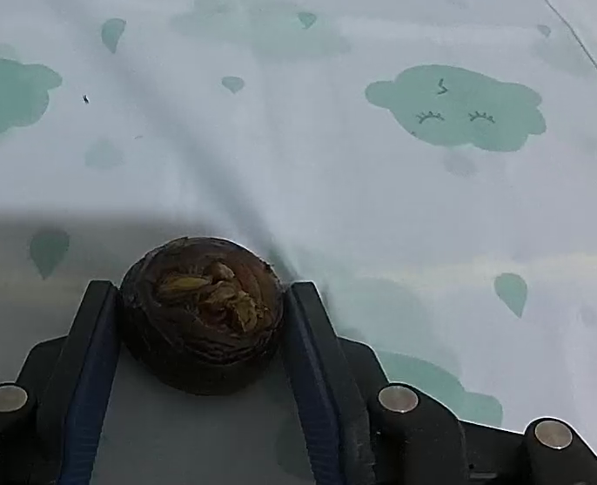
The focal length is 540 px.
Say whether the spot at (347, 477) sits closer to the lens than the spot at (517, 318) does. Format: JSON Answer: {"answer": true}
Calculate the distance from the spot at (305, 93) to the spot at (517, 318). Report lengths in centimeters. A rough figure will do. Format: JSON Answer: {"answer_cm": 10}
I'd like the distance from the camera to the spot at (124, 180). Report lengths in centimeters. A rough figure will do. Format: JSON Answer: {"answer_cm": 15}
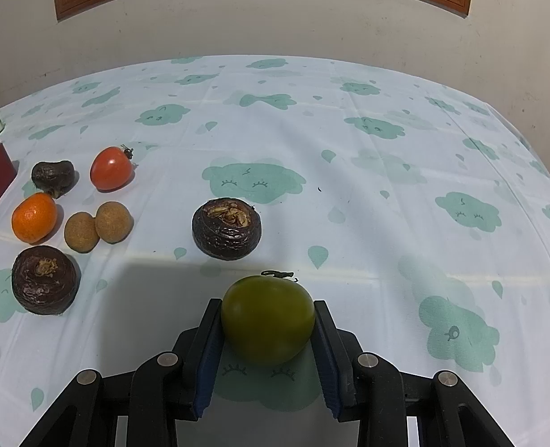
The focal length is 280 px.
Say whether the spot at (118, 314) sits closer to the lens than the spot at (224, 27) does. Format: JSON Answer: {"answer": true}
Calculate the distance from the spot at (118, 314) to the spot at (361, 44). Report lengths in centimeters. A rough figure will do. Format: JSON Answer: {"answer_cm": 94}
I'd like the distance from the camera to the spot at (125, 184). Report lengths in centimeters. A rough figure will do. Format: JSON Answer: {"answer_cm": 19}
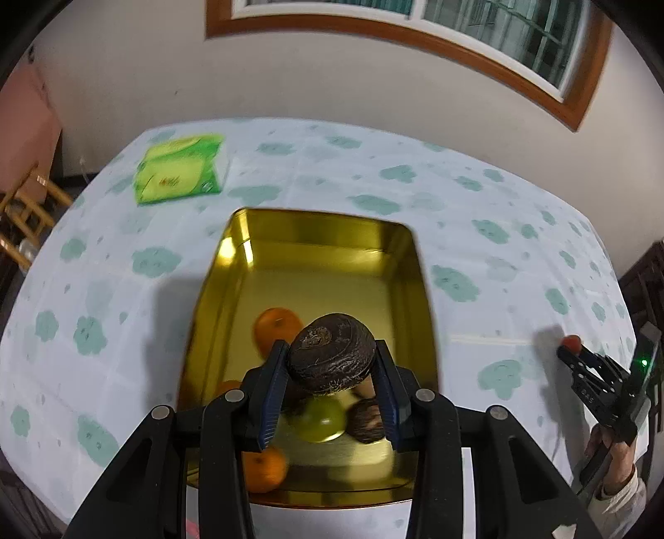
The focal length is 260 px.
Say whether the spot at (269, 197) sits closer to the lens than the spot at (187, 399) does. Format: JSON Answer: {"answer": false}
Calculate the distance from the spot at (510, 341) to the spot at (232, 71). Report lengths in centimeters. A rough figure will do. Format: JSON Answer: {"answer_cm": 116}
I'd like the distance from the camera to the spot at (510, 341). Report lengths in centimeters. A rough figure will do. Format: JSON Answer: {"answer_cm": 24}
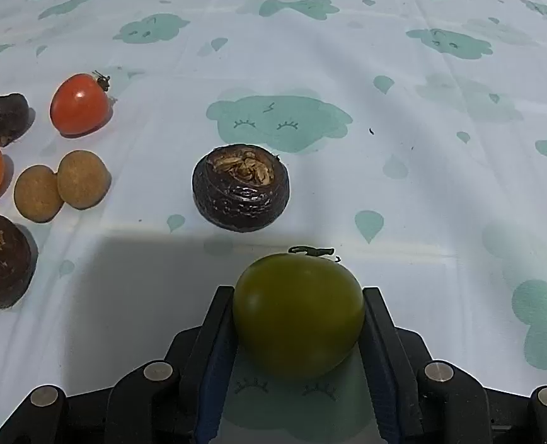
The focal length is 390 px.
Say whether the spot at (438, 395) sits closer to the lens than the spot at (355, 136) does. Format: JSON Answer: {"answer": true}
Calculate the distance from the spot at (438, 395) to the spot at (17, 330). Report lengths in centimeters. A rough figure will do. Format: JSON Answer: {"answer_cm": 15}
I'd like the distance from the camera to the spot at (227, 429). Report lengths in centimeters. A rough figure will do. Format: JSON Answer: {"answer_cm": 11}
